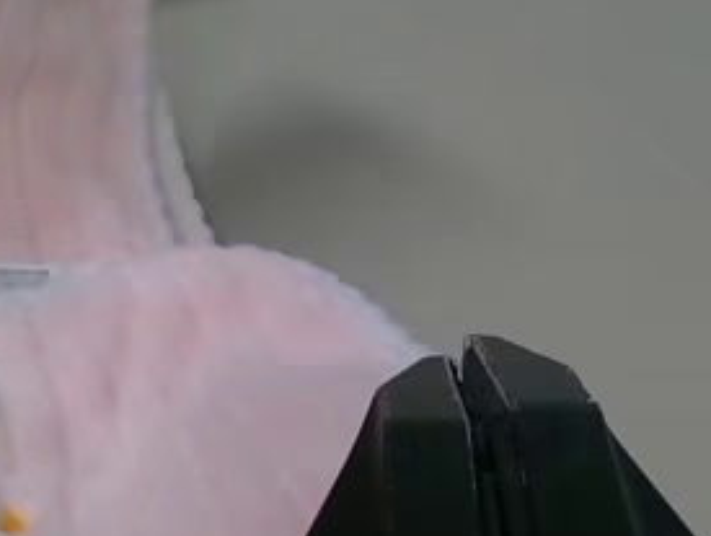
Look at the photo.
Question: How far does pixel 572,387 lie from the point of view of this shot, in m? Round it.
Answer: 0.08 m

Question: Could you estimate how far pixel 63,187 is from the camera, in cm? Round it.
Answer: 25 cm

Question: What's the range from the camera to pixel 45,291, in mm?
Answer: 225 mm

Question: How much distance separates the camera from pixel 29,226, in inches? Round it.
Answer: 10 in

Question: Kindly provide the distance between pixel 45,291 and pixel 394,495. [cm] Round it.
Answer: 17 cm

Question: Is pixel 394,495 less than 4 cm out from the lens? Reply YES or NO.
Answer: NO

